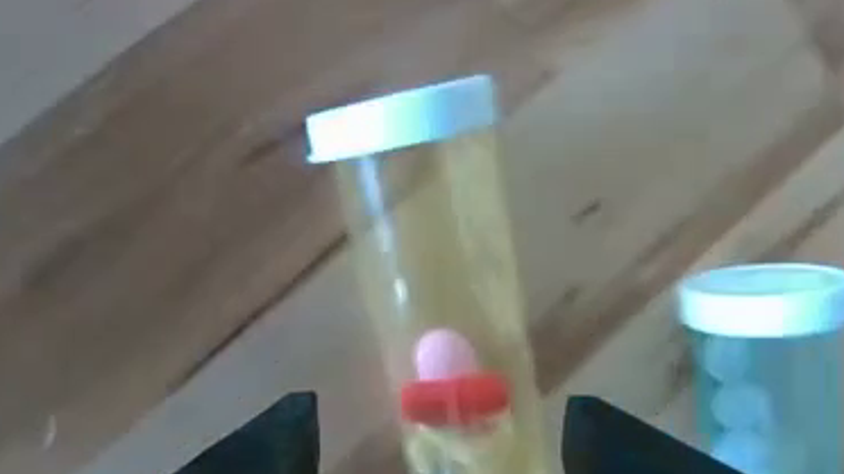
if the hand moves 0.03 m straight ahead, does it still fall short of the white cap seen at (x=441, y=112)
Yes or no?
No
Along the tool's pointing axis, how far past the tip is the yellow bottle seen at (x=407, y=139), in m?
0.011 m
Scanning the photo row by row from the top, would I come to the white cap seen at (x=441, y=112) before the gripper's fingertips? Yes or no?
Yes
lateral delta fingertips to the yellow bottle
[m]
Left 0.007 m
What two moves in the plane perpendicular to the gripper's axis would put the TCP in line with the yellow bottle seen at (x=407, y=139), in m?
Left 0.007 m and up 0.041 m
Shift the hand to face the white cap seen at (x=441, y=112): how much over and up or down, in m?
Left 0.002 m and up 0.045 m
